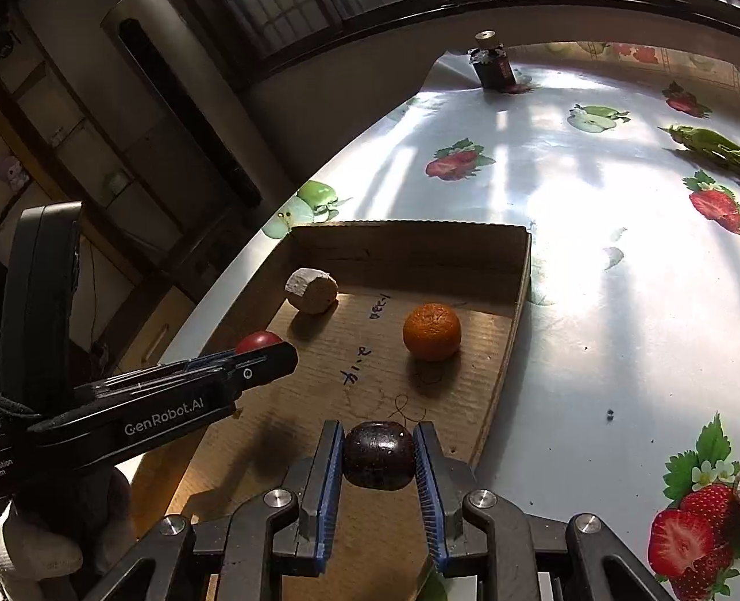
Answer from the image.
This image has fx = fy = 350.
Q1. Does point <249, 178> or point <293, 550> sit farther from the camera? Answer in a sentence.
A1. Point <249, 178> sits farther back.

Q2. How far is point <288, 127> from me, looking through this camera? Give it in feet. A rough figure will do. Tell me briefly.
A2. 6 feet, roughly.

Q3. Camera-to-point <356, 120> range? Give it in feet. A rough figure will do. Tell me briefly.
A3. Roughly 5 feet from the viewpoint.

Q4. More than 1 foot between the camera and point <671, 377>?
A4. No

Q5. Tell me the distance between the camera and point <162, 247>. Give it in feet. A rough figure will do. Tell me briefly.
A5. Looks like 5 feet.

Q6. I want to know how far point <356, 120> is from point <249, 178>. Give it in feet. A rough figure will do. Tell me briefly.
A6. Close to 2 feet.

